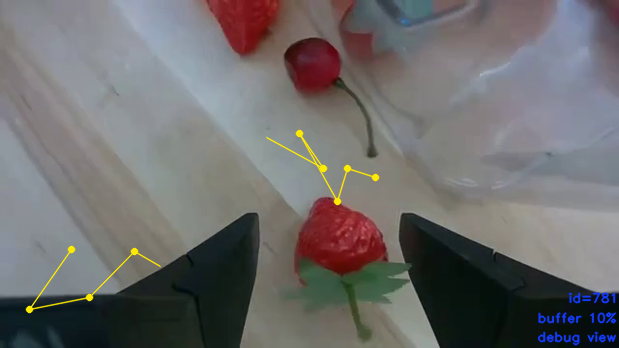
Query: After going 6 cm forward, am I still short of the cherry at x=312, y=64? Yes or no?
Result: no
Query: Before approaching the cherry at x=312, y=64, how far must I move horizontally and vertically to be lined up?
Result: Approximately 0.9 cm left and 5.2 cm up.
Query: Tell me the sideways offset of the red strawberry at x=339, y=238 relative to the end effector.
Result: 0.1 cm left.
